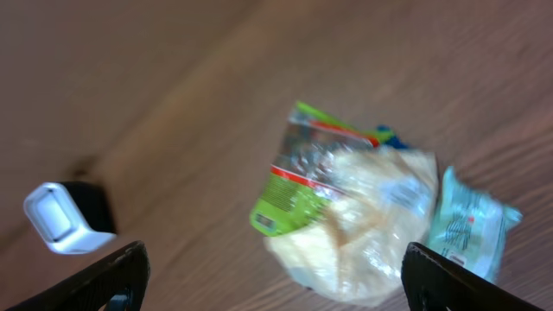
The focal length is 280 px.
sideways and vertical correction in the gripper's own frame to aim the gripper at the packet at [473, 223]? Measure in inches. right: 7.9; down: 4.3
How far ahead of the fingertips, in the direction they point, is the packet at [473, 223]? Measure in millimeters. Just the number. 157
